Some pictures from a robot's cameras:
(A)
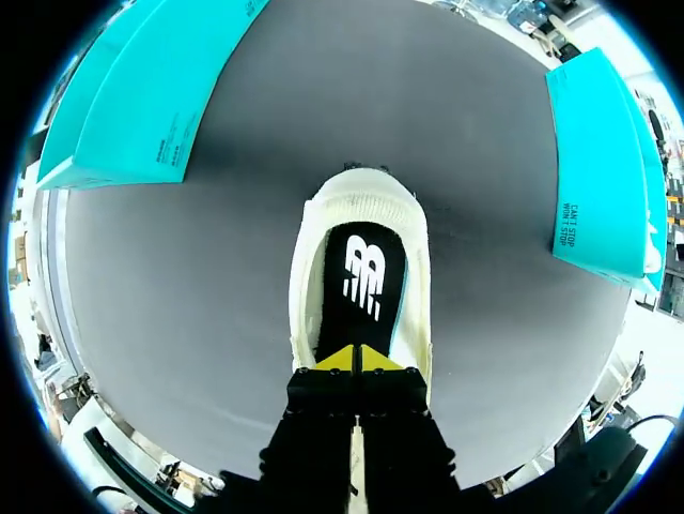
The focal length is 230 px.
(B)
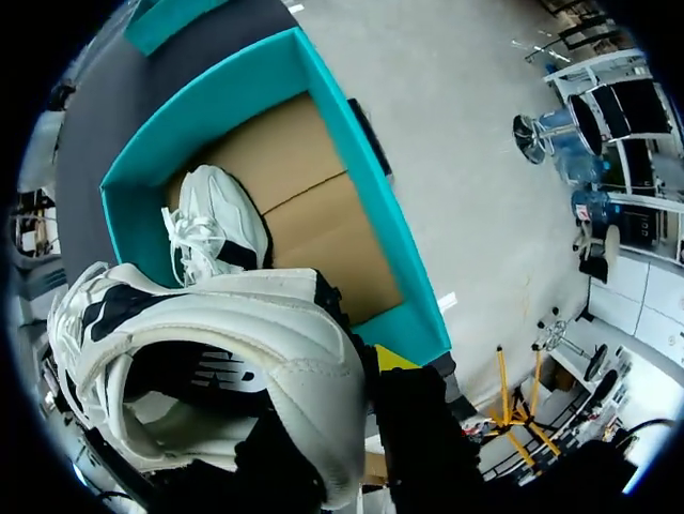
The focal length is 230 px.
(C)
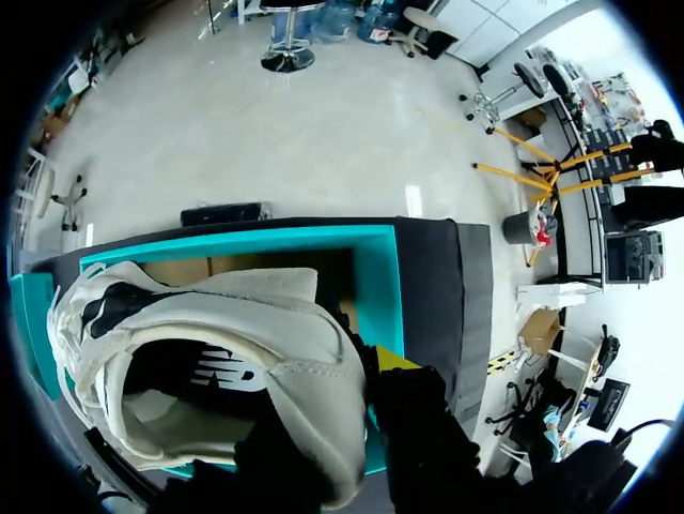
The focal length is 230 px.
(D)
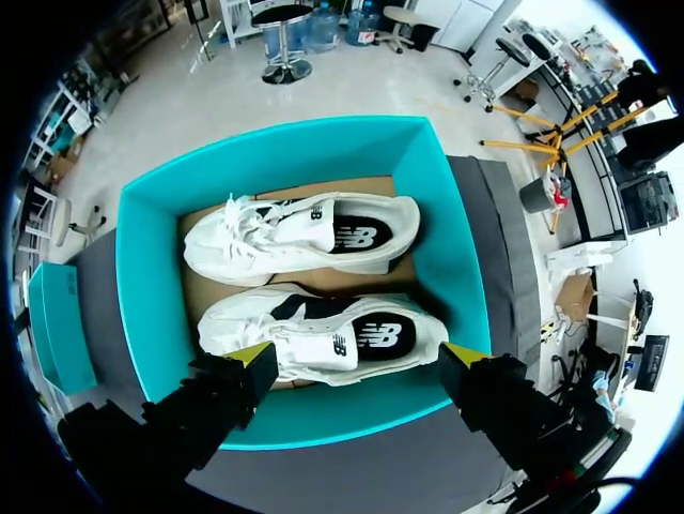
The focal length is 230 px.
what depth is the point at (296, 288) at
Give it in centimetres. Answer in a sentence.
From the viewpoint of this photo, the point at (296, 288) is 27.5 centimetres away.
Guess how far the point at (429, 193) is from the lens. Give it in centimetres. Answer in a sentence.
Seen from the camera, the point at (429, 193) lies at a depth of 24.0 centimetres.
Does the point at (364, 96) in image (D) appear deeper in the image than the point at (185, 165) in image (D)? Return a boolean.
true
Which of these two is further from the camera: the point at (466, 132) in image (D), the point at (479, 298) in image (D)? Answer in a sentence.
Comparing the point at (479, 298) in image (D) and the point at (466, 132) in image (D), the more distant object is the point at (466, 132) in image (D).
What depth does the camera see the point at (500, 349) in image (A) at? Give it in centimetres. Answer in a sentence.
The distance between the lens and the point at (500, 349) in image (A) is 22.5 centimetres.
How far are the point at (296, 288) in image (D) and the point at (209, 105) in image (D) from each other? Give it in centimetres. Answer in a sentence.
Going straight from the point at (296, 288) in image (D) to the point at (209, 105) in image (D) covers 174.6 centimetres.
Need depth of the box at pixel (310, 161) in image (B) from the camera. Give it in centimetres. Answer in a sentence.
The z-distance from the camera to the box at pixel (310, 161) in image (B) is 27.5 centimetres.
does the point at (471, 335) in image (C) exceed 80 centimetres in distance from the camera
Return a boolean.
false
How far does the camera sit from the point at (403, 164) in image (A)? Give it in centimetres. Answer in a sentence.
Measured from the camera, the point at (403, 164) in image (A) is 18.0 centimetres away.
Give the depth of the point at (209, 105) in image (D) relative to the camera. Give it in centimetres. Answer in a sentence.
The image puts the point at (209, 105) in image (D) at a depth of 105.6 centimetres.
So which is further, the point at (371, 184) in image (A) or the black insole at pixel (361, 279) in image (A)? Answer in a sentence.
When the point at (371, 184) in image (A) and the black insole at pixel (361, 279) in image (A) are compared by camera distance, the farther is the black insole at pixel (361, 279) in image (A).
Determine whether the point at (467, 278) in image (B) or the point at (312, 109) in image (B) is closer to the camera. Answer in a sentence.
In the depth comparison of the point at (467, 278) in image (B) and the point at (312, 109) in image (B), the closer one is the point at (312, 109) in image (B).
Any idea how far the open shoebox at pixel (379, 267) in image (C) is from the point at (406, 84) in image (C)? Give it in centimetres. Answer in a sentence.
In the real scene, the open shoebox at pixel (379, 267) in image (C) and the point at (406, 84) in image (C) are separated by 177.0 centimetres, point to point.
